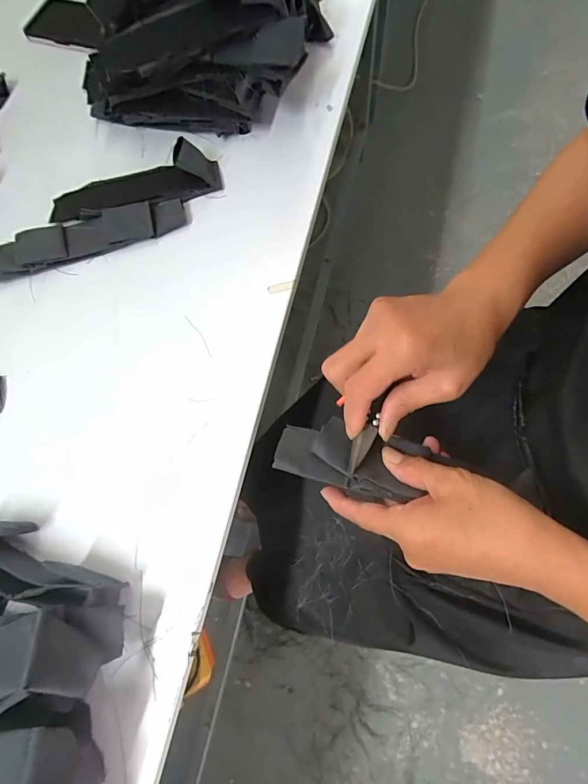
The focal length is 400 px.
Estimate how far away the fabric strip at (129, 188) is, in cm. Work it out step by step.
Opposite edges: (49, 218), (218, 163)
Real span ~ 20.3 cm
Span in pixels = sqrt((218 - 49)**2 + (218 - 163)**2) = 178 px
Distance = focal length * real span / span in pixels = 400 * 20.3 / 178 = 45.6 cm
